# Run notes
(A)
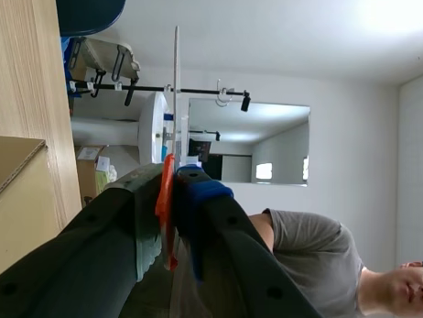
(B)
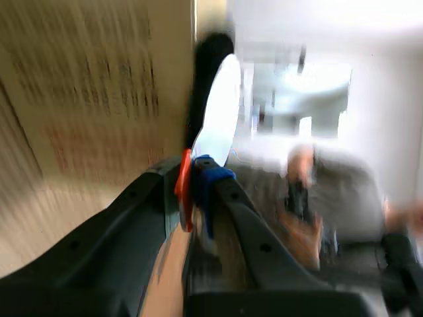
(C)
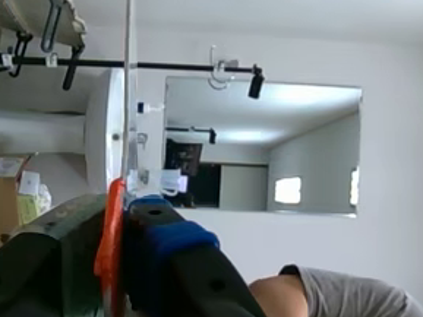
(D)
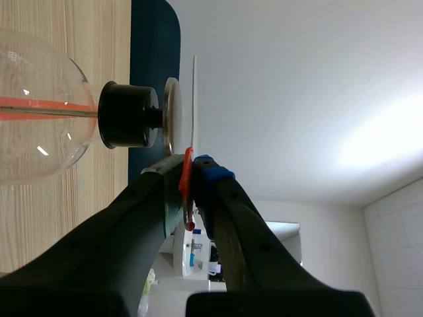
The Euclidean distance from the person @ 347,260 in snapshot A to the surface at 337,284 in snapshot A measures 6 cm.
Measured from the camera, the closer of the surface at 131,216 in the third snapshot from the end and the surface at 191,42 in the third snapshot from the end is the surface at 131,216 in the third snapshot from the end.
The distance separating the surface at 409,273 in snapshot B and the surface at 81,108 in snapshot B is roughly 91 cm.
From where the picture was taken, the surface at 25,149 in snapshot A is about 16 cm away.
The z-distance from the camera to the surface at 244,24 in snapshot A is 172 cm.
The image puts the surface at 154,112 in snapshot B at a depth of 12 cm.
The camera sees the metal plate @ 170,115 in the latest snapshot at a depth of 14 cm.
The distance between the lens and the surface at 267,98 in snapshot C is 240 cm.
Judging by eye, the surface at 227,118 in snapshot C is 247 cm from the camera.
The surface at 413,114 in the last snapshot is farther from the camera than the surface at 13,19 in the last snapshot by 100 cm.
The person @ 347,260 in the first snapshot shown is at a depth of 89 cm.
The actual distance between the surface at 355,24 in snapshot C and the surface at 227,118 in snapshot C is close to 63 cm.
